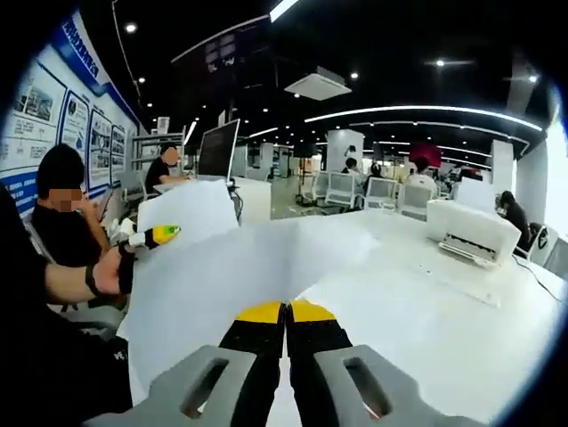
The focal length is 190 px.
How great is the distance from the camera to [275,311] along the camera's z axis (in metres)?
0.094

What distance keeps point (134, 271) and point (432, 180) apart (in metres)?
2.805

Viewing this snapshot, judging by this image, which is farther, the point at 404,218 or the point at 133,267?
the point at 404,218

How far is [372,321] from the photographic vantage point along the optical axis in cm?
22.8

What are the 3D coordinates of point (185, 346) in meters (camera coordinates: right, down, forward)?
(-0.124, 0.166, 0.168)

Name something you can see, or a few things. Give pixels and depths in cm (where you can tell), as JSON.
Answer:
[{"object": "white printer", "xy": [471, 232]}, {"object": "white worktop", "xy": [426, 312], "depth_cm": 22.1}]

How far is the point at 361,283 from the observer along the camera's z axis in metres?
0.334

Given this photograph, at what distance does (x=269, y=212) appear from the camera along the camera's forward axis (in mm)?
2170

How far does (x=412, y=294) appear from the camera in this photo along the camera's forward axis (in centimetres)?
27.7

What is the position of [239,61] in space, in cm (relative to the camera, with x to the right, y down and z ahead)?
(-17.0, -58.8, 53.7)

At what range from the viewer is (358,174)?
2979mm

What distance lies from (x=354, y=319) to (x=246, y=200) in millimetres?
1895

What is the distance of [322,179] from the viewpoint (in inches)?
129.01

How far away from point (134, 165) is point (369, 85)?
5.624 m

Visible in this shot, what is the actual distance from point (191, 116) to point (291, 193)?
3.581 m

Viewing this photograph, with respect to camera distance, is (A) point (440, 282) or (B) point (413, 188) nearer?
(A) point (440, 282)

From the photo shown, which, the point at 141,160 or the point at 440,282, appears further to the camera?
the point at 141,160

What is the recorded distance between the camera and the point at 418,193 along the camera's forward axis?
76.93 inches
